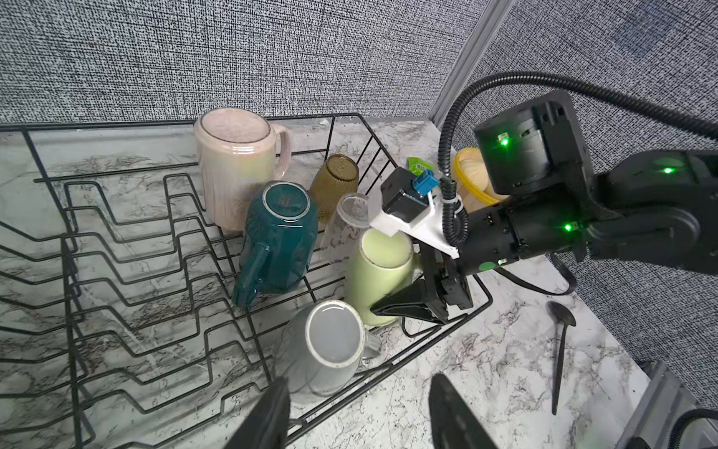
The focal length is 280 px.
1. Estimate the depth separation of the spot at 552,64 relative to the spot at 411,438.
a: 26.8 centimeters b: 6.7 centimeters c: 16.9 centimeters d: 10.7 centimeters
a
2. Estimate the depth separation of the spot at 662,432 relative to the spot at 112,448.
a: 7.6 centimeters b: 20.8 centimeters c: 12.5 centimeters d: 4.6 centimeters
b
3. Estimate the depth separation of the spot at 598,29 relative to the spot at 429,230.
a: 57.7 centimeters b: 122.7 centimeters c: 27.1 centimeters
c
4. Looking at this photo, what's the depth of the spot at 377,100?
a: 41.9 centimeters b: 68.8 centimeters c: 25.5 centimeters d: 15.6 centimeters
b
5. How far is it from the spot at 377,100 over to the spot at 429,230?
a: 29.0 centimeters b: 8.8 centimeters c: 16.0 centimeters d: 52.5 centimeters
d
